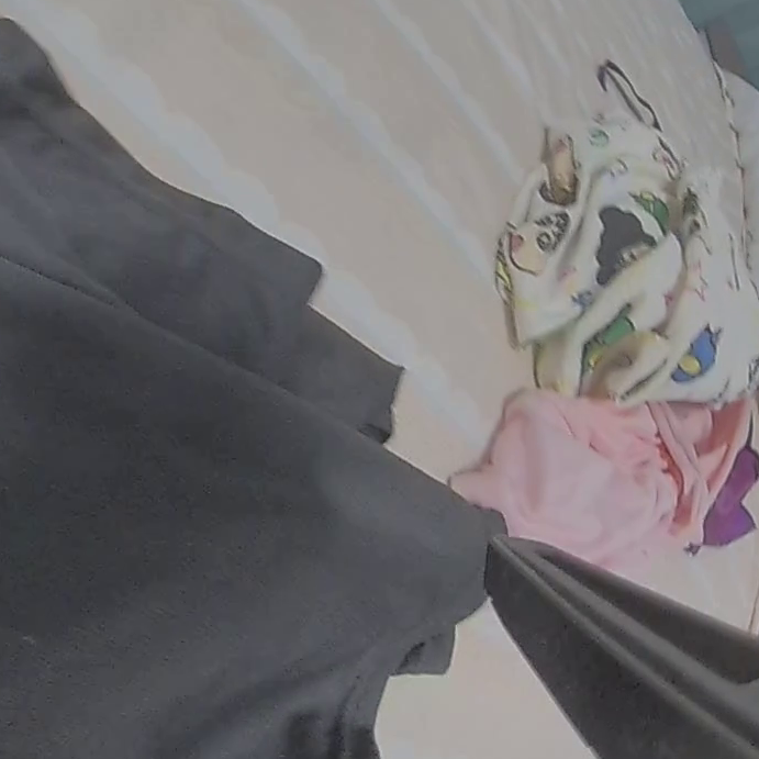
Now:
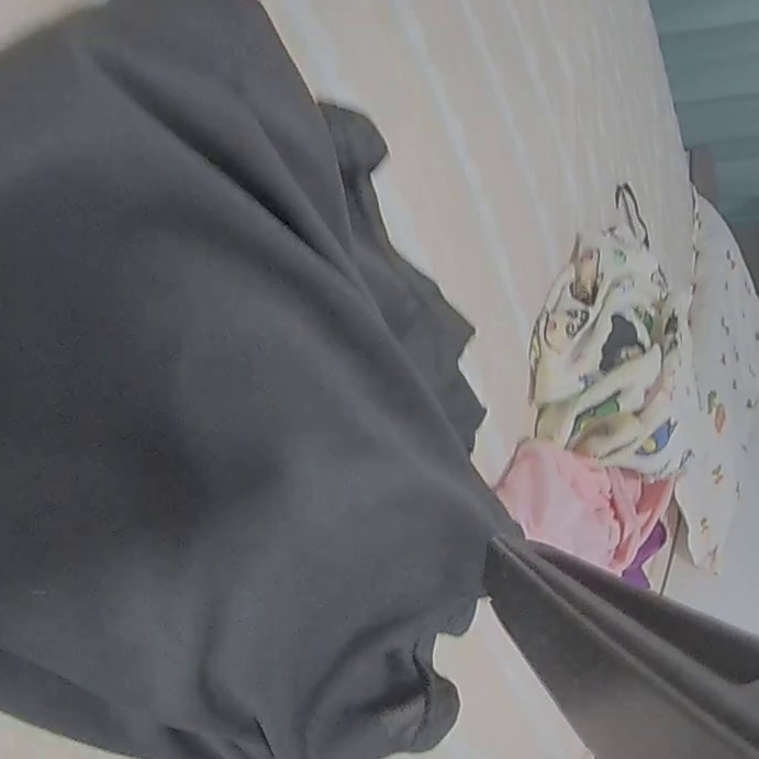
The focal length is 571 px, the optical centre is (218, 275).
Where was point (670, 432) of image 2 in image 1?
[715, 342]
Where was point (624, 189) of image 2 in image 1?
[609, 68]
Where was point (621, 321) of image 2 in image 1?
[615, 215]
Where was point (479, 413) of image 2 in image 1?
[387, 376]
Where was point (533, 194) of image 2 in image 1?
[450, 87]
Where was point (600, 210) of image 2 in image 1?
[575, 95]
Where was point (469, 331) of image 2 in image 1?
[314, 269]
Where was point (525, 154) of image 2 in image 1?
[424, 41]
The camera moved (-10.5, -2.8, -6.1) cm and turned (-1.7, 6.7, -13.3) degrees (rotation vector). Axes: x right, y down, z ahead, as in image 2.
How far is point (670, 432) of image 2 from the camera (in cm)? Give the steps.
Match in image 1: (715, 342)
Lens distortion: too large to triangulate
Depth by eye ≈ 34.2 cm
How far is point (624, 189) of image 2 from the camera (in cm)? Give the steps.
Match in image 1: (609, 68)
Lens distortion: too large to triangulate
Depth by eye ≈ 56.2 cm
